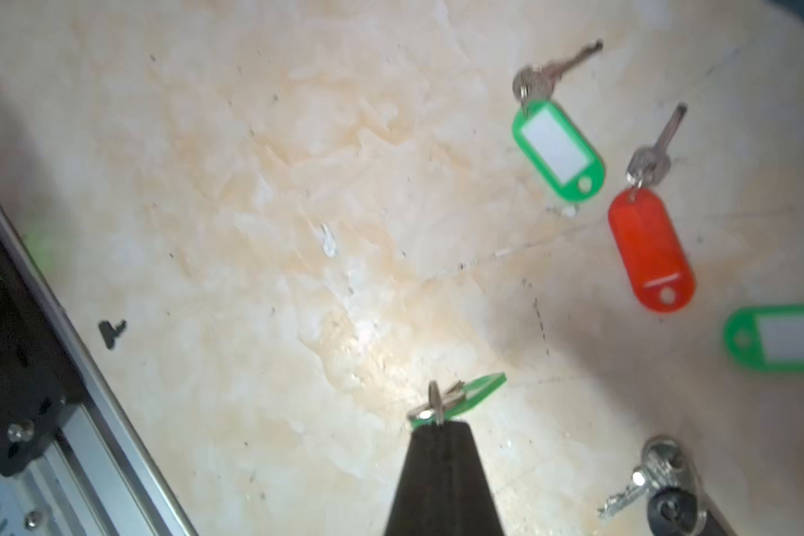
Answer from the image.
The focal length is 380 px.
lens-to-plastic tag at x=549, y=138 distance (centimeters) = 17.3
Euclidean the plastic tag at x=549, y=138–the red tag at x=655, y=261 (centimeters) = 6.6
